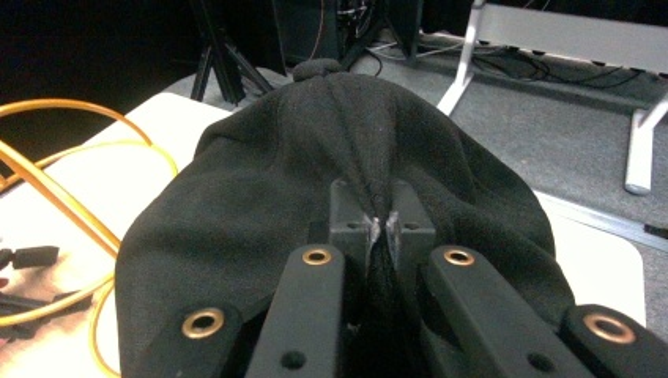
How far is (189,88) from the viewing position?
5.308 ft

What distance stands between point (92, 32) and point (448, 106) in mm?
1421

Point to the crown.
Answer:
(319, 70)

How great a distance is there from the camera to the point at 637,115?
1.460m

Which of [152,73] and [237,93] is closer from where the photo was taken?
[152,73]

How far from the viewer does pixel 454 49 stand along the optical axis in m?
1.910

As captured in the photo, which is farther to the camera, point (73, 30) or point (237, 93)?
point (237, 93)

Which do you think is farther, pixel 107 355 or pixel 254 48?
pixel 254 48

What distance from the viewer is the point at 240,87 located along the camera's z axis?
171.4cm

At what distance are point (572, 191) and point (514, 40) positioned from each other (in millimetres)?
678

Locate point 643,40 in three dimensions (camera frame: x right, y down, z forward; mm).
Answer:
(1130, -541, 1242)

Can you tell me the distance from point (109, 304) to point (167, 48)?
1.379 meters

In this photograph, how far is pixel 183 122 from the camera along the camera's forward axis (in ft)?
2.019

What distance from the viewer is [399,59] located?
1.939m

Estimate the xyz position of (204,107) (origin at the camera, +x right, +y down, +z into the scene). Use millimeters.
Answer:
(-243, -152, 642)

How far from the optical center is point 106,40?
1.238 m

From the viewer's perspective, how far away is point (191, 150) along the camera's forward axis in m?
0.561

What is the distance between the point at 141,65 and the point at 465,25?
5.531 ft
